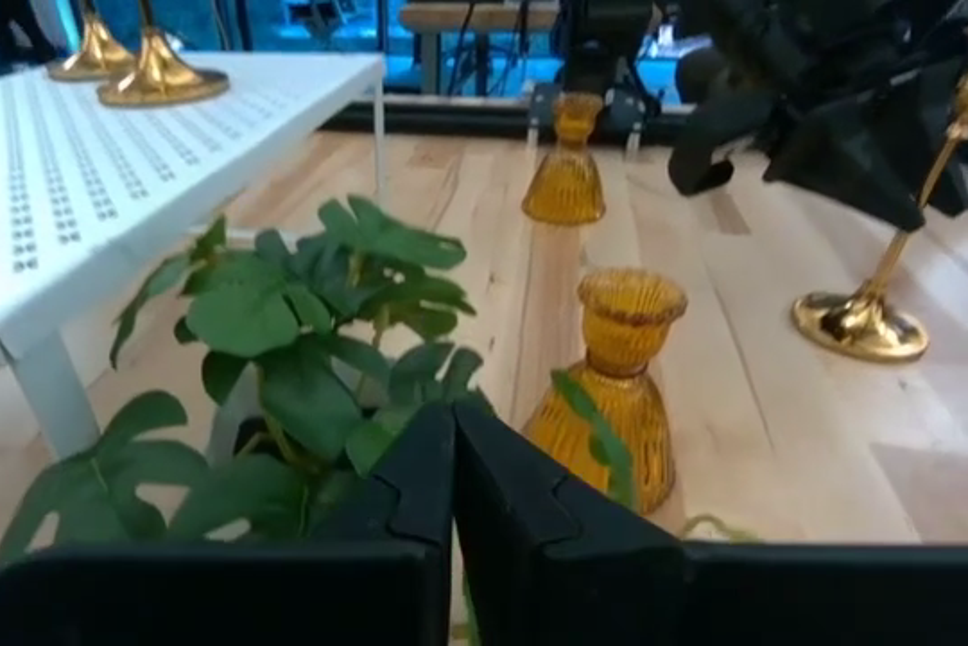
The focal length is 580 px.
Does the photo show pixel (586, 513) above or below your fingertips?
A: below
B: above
A

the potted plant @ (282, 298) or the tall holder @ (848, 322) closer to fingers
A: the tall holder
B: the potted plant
B

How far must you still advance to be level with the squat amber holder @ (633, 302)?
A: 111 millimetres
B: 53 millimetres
A

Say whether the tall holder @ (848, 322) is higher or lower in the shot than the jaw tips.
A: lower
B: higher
B

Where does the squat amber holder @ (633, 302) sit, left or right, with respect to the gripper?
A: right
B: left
A

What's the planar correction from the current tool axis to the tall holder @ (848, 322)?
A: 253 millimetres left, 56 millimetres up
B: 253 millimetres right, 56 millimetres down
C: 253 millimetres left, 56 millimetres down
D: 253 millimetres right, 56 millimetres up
B

